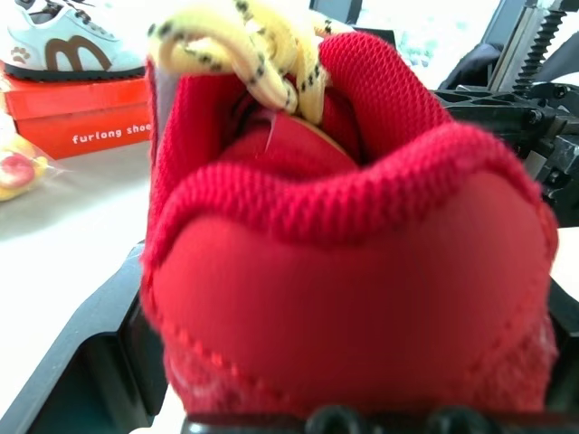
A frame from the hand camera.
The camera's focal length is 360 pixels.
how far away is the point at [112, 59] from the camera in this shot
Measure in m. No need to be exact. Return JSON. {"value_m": 0.32}
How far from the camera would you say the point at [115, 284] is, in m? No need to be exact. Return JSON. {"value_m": 0.07}
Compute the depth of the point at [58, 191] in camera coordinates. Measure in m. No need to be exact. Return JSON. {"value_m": 0.30}
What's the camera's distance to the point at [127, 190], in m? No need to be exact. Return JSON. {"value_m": 0.32}
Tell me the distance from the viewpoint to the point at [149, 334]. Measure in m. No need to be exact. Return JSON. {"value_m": 0.07}
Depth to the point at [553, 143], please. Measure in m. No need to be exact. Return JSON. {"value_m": 0.11}
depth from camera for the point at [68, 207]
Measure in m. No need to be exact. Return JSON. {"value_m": 0.29}
